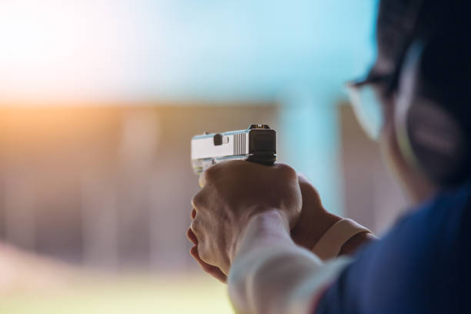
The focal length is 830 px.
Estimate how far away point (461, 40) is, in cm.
51.5
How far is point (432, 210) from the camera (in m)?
0.515
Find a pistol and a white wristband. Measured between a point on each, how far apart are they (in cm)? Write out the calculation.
Pistol: pixel (234, 147), depth ~ 84.7 cm
White wristband: pixel (337, 238), depth ~ 78.7 cm
Difference across the image ~ 13.1 cm
Depth difference = 84.7 - 78.7 = 6.0 cm
Total distance = sqrt(difference across the image**2 + depth difference**2) = sqrt(13.1**2 + 6.0**2) = 14.4 cm
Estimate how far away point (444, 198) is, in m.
0.518
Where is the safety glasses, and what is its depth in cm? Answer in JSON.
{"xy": [370, 101], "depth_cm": 57.8}
